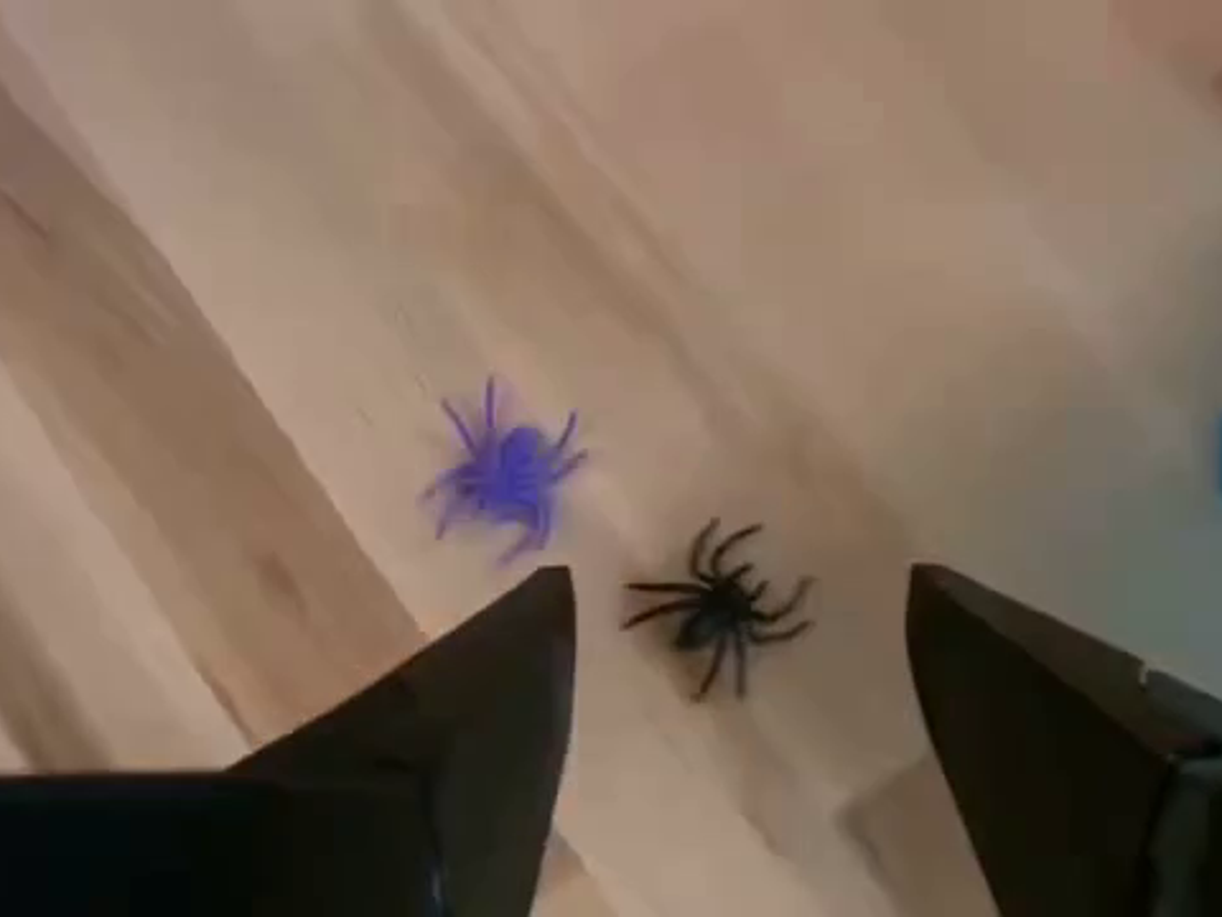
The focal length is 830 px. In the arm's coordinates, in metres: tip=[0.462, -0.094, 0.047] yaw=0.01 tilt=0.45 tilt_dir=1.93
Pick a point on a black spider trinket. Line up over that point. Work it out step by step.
Black spider trinket: pixel (719, 607)
Where the gripper would land: (772, 574)
Gap right in the picture: about -0.009 m
Gap up in the picture: about -0.006 m
Picture right, in the arm's axes = (cos(yaw), sin(yaw)) = (cos(0.01), sin(0.01)) = (1.000, 0.010)
Picture up, in the arm's axes = (-sin(yaw), cos(yaw)) = (-0.010, 1.000)
Move = gap right * picture right + gap up * picture up = -0.009 * (1.000, 0.010) + (-0.006) * (-0.010, 1.000) = (-0.009, -0.006) m
Goal = tip + move = (0.462, -0.094) + (-0.009, -0.006) = (0.453, -0.100) m
Distance to move = sqrt((-0.009)^2 + (-0.006)^2) = 0.011 m
Lined up to begin with (within 0.02 m)? 0.011 < 0.02, so yes
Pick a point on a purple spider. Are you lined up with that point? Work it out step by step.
Purple spider: pixel (505, 472)
Where the gripper would land: (772, 574)
Gap right in the picture: about -0.050 m
Gap up in the picture: about 0.018 m
Picture right, in the arm's axes = (cos(yaw), sin(yaw)) = (cos(0.01), sin(0.01)) = (1.000, 0.010)
Picture up, in the arm's axes = (-sin(yaw), cos(yaw)) = (-0.010, 1.000)
Move = gap right * picture right + gap up * picture up = -0.050 * (1.000, 0.010) + 0.018 * (-0.010, 1.000) = (-0.050, 0.017) m
Goal = tip + move = (0.462, -0.094) + (-0.050, 0.017) = (0.412, -0.077) m
Distance to move = sqrt((-0.050)^2 + 0.017^2) = 0.053 m
Lined up (within 0.02 m)? 0.053 >= 0.02, so no
